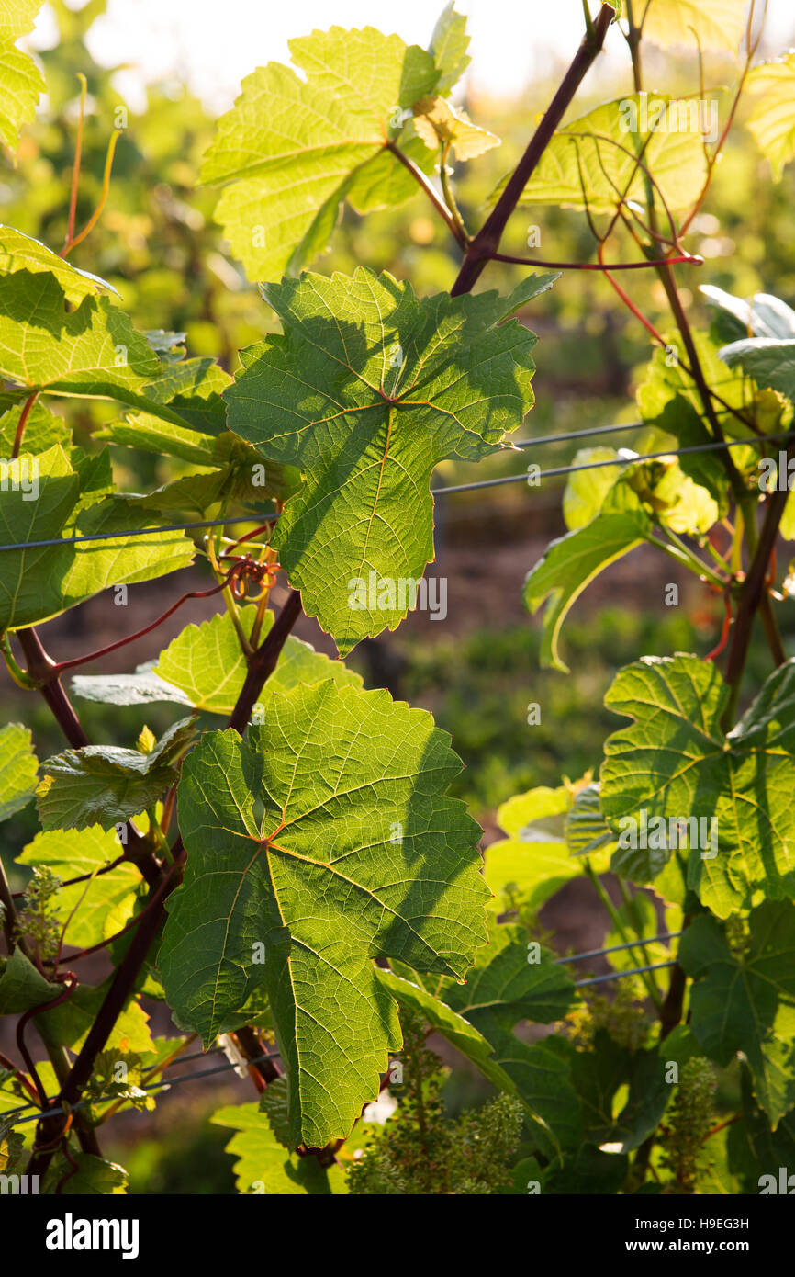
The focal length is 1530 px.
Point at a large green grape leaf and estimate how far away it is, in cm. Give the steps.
Position in the image: (319, 887)
Edges: (296, 1143), (342, 687)
Apparent span = √((342 − 296)² + (1143 − 687)²) = 458 px
Actual span ≈ 13.9 cm
Distance from the camera = focal length × actual span ÷ apparent span = 1530 × 13.9 ÷ 458 = 46.4 cm
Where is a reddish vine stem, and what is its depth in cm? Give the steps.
Position in the image: (160, 897)
Edges: (38, 1172), (297, 595)
Apparent span = √((297 − 38)² + (1172 − 595)²) = 632 px
Actual span ≈ 20.2 cm
Distance from the camera = focal length × actual span ÷ apparent span = 1530 × 20.2 ÷ 632 = 48.9 cm
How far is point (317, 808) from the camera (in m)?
0.471
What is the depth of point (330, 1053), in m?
0.460
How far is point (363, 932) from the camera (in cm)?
46.6
